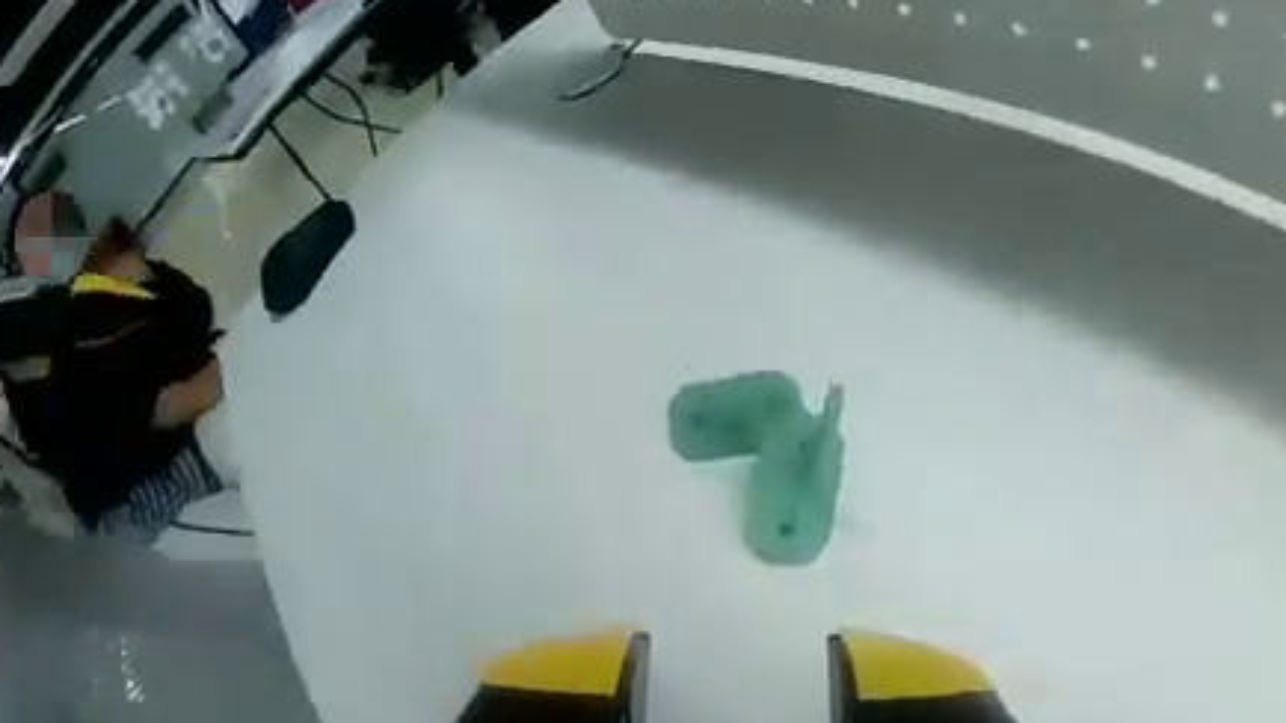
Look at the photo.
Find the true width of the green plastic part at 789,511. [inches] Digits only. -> 1.0
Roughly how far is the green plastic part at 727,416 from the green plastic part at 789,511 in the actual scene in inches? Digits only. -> 1.5
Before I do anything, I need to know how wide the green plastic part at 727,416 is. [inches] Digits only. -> 1.0
